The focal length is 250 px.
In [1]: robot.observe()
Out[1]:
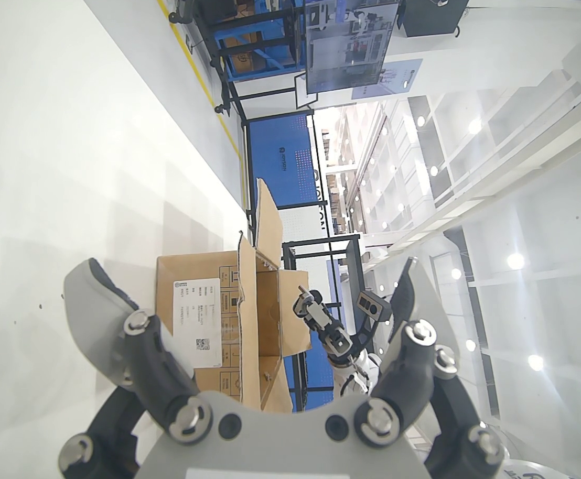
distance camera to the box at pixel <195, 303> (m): 0.36
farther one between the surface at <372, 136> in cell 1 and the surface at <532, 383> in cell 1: surface at <372, 136> in cell 1
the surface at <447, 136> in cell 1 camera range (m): 4.52
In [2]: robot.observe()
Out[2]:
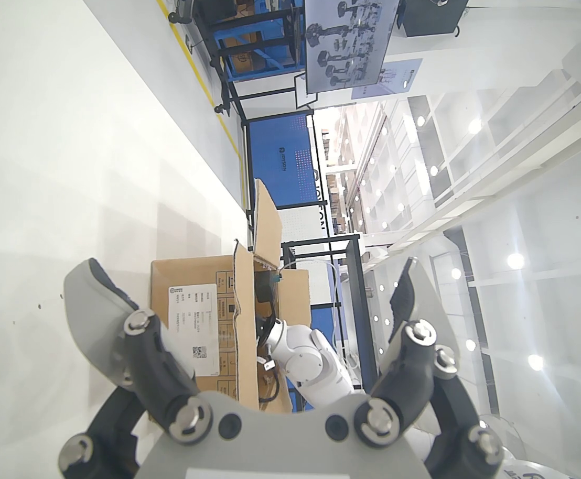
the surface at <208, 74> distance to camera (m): 2.55
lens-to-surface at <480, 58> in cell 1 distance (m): 3.13
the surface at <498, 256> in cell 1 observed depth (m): 4.19
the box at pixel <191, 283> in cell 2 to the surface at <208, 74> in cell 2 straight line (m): 2.89
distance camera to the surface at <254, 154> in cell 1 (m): 3.74
